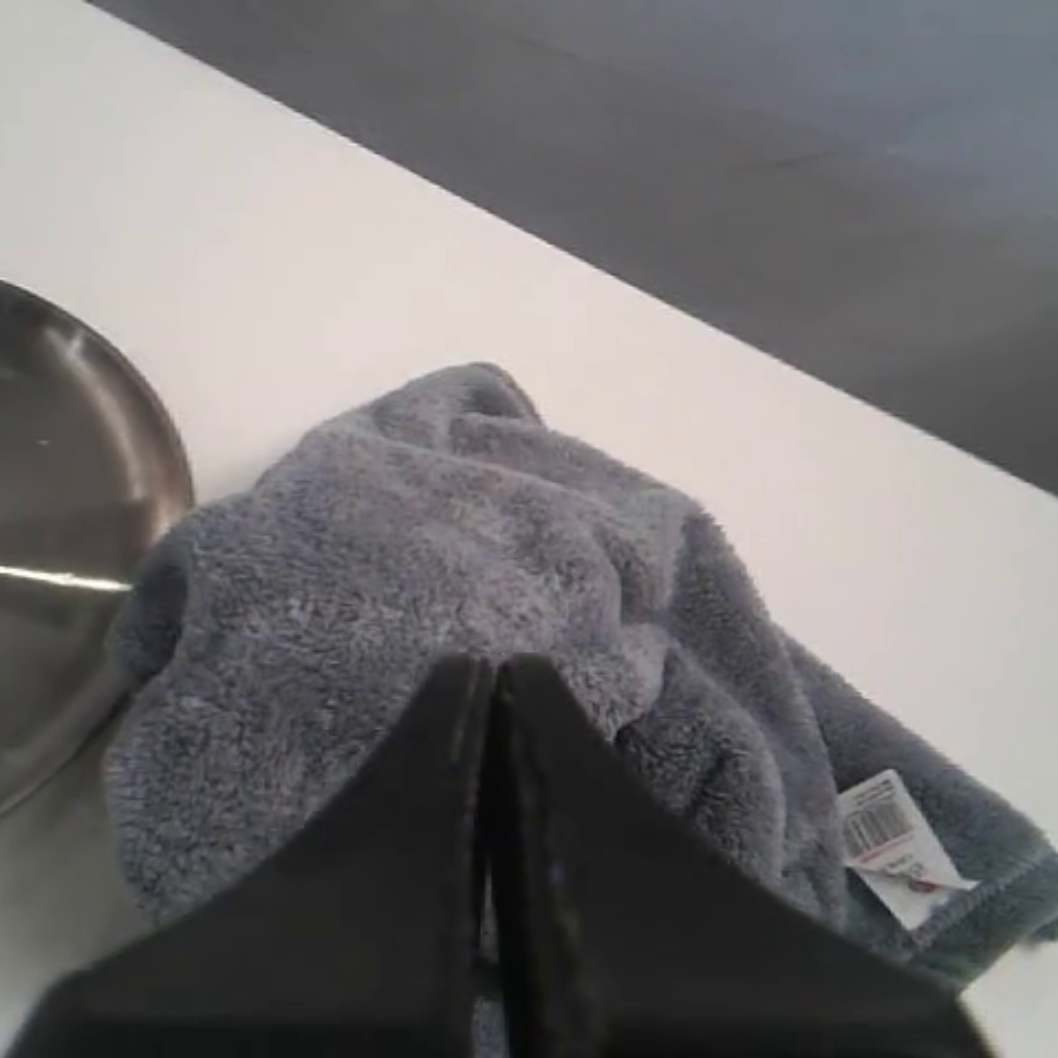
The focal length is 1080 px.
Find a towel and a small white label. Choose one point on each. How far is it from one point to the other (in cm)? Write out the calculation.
Towel: pixel (428, 527), depth ≈ 30.8 cm
Small white label: pixel (893, 849), depth ≈ 36.8 cm
Gap across the image ≈ 18.9 cm
Depth gap = 36.8 - 30.8 = 6.0 cm
Total distance = √(gap across the image² + depth gap²) = √(18.9² + 6.0²) = 19.8 cm
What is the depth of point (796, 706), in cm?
37.4
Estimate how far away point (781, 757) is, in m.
0.361
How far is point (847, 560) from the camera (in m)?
0.481
